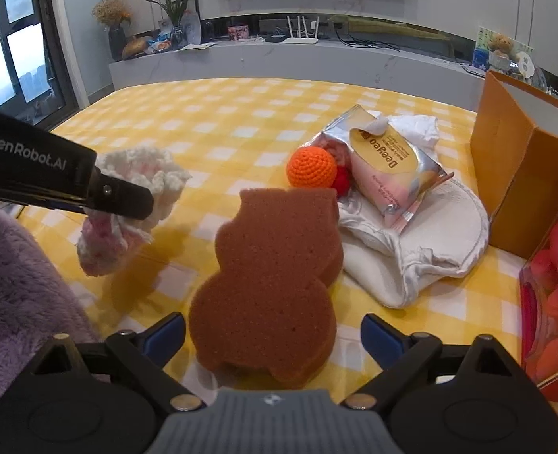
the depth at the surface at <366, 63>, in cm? The depth is 139.1 cm.
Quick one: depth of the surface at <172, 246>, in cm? About 22.4 cm.
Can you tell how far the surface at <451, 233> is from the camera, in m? Around 0.213 m.
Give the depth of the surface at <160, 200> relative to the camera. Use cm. Estimated at 17.3 cm.
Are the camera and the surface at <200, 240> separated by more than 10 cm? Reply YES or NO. YES
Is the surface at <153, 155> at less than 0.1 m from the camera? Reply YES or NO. NO
